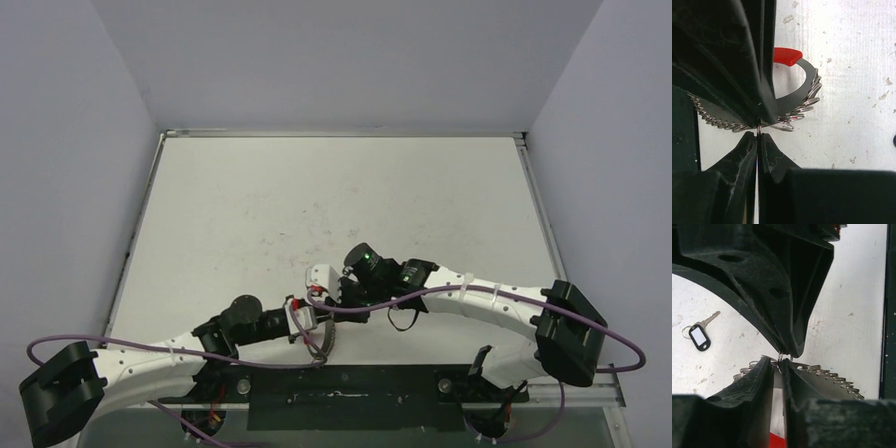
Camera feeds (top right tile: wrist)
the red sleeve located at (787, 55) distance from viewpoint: 20.4 centimeters
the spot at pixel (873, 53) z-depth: 23.0 centimeters
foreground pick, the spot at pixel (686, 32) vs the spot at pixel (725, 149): the spot at pixel (686, 32)
